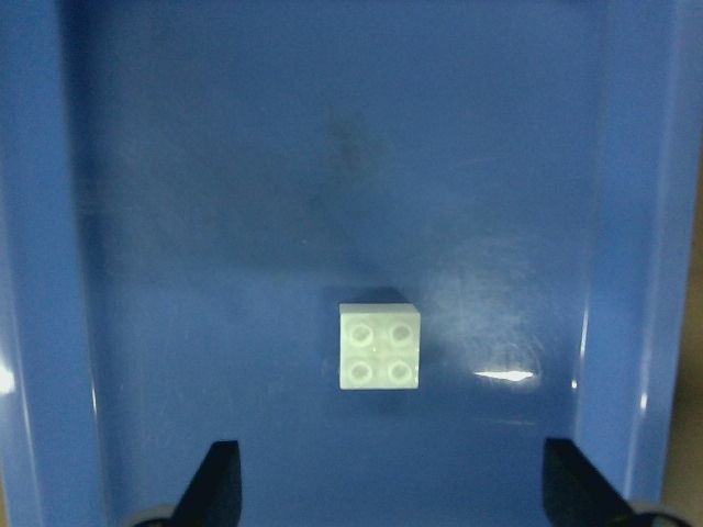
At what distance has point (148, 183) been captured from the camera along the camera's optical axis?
0.737 feet

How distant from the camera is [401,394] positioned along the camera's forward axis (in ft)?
0.82

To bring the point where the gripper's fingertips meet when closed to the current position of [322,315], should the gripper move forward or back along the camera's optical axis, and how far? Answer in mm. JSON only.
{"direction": "forward", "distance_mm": 79}

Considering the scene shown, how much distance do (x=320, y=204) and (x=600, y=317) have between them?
140 millimetres

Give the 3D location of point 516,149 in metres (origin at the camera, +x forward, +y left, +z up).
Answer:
(0.231, -0.074, 0.053)

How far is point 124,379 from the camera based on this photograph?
0.24 metres

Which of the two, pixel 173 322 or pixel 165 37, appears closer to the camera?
pixel 165 37

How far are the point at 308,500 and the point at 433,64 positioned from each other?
217 mm

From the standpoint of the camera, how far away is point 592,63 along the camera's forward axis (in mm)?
227

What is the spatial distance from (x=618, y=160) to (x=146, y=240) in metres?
0.21

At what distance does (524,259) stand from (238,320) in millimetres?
137

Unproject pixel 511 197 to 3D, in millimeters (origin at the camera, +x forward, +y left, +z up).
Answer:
(235, -72, 32)

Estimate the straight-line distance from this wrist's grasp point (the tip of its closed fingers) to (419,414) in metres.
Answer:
0.09

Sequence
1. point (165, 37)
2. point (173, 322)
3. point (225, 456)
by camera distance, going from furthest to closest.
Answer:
1. point (173, 322)
2. point (165, 37)
3. point (225, 456)

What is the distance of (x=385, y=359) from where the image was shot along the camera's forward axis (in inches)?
8.90

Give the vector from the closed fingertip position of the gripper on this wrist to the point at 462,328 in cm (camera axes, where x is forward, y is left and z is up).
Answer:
(8.4, -4.0, 2.7)

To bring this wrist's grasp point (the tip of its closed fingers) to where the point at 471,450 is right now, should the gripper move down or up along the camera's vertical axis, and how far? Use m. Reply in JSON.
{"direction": "down", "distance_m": 0.035}

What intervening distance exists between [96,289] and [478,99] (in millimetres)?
191

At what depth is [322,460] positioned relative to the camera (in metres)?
0.25

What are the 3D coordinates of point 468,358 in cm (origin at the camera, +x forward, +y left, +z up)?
(24.7, -5.5, -4.5)

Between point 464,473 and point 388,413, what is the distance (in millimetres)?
51

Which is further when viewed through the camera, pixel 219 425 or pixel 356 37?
pixel 219 425

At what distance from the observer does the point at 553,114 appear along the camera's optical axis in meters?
0.23

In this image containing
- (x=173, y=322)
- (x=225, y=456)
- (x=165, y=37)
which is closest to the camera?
(x=225, y=456)

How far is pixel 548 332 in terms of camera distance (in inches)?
9.71

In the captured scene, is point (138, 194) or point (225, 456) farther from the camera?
point (138, 194)

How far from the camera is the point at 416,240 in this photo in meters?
0.24
